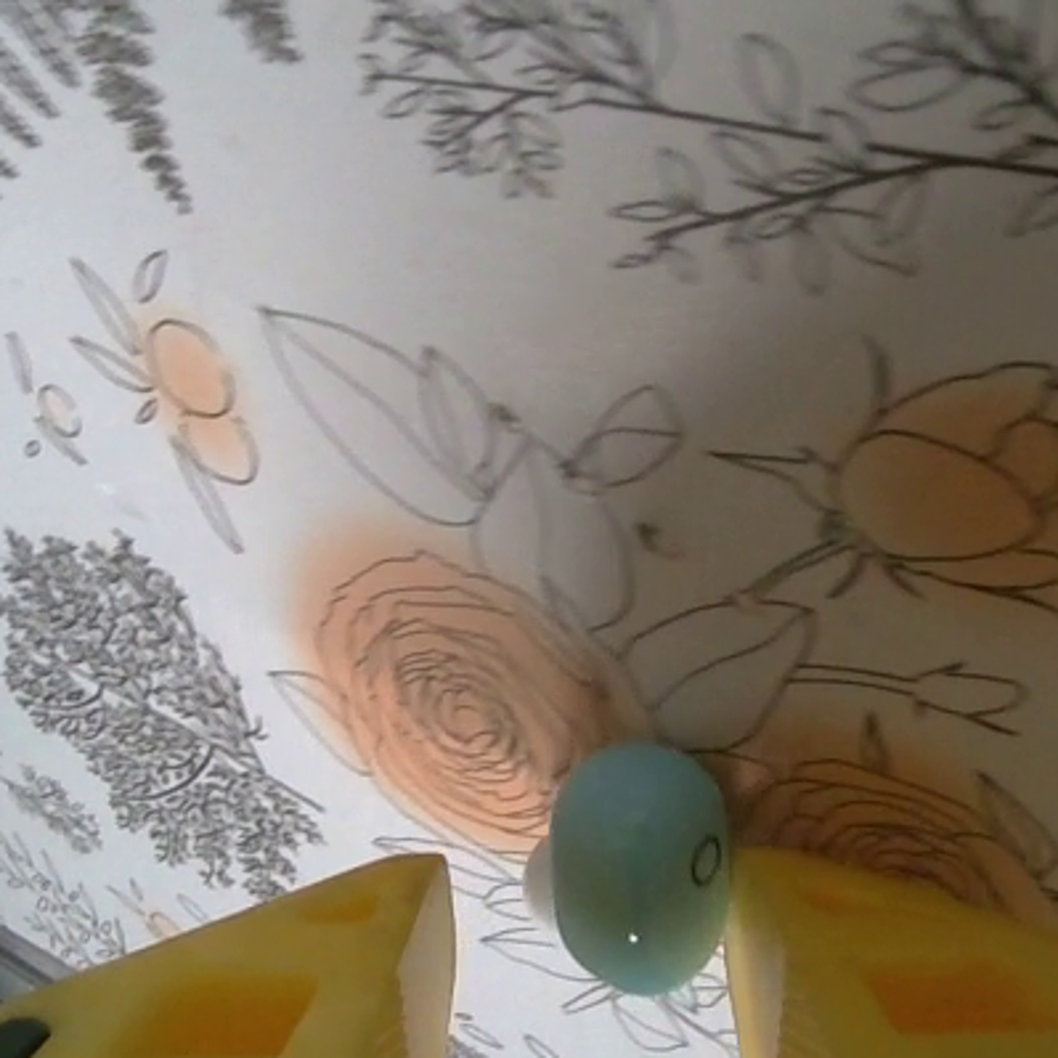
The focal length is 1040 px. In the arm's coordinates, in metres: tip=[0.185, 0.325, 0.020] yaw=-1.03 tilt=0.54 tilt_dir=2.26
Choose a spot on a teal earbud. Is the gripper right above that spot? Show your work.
Teal earbud: pixel (637, 863)
Where the gripper would land: (591, 897)
Offset right in the image ≈ 0.005 m
Offset up in the image ≈ 0.009 m
Image right, in the arm's axes = (cos(yaw), sin(yaw)) = (cos(-1.03), sin(-1.03)) = (0.515, -0.857)
Image up, in the arm's axes = (-sin(yaw), cos(yaw)) = (0.857, 0.515)
Move = offset right * image right + offset up * image up = 0.005 * (0.515, -0.857) + 0.009 * (0.857, 0.515) = (0.010, 0.000) m
New position = tip + move = (0.185, 0.325) + (0.010, 0.000) = (0.195, 0.325) m
Distance to move = sqrt(0.010^2 + 0.000^2) = 0.010 m
Lined up (within 0.02 m)? 0.010 < 0.02, so yes
